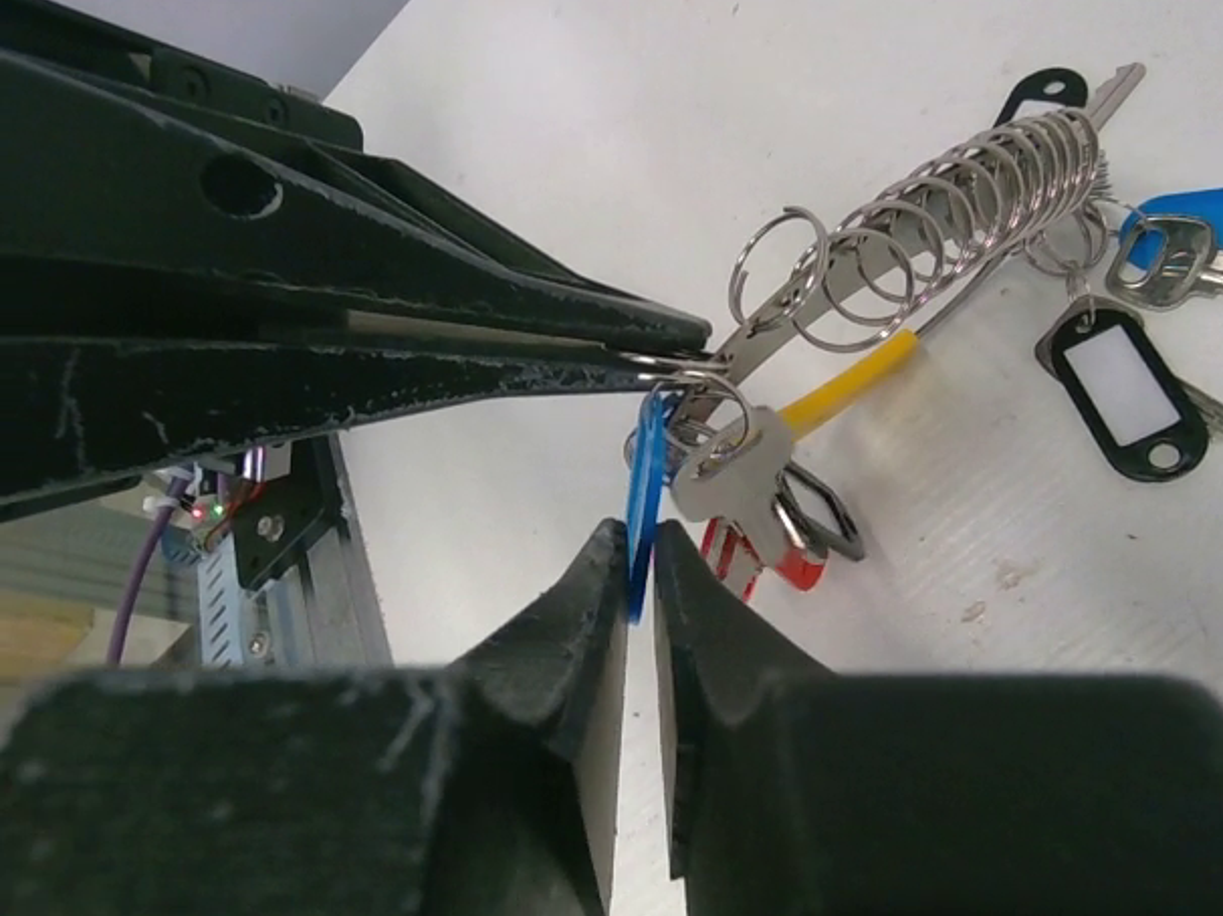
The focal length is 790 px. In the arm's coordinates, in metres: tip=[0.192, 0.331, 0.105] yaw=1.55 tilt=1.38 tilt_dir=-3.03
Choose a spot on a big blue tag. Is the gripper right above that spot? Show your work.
Big blue tag: pixel (648, 456)
Spot straight below the gripper: (830, 628)
Offset right in the image ≈ 0.015 m, ignoring height (the point only appears left of the landing spot because of the viewpoint)
Offset up in the image ≈ 0.004 m
Image right, in the arm's axes = (cos(yaw), sin(yaw)) = (cos(1.55), sin(1.55)) = (0.021, 1.000)
Image up, in the arm's axes = (-sin(yaw), cos(yaw)) = (-1.000, 0.021)
Move = offset right × image right + offset up × image up = 0.015 × (0.021, 1.000) + 0.004 × (-1.000, 0.021) = (-0.004, 0.015) m
Target = tip + move = (0.192, 0.331) + (-0.004, 0.015) = (0.188, 0.346) m
Length of the move = √((-0.004)² + 0.015²) = 0.016 m
Lined up (within 0.02 m)? 0.016 < 0.02, so yes
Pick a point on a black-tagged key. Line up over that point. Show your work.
Black-tagged key: pixel (1137, 408)
Spot straight below the gripper: (830, 628)
Offset right in the image ≈ 0.085 m
Offset up in the image ≈ 0.043 m
Image right, in the arm's axes = (cos(yaw), sin(yaw)) = (cos(1.55), sin(1.55)) = (0.021, 1.000)
Image up, in the arm's axes = (-sin(yaw), cos(yaw)) = (-1.000, 0.021)
Move = offset right × image right + offset up × image up = 0.085 × (0.021, 1.000) + 0.043 × (-1.000, 0.021) = (-0.041, 0.086) m
Target = tip + move = (0.192, 0.331) + (-0.041, 0.086) = (0.151, 0.417) m
Length of the move = √((-0.041)² + 0.086²) = 0.095 m
Lined up already (within 0.02 m)? 0.095 ≥ 0.02, so no
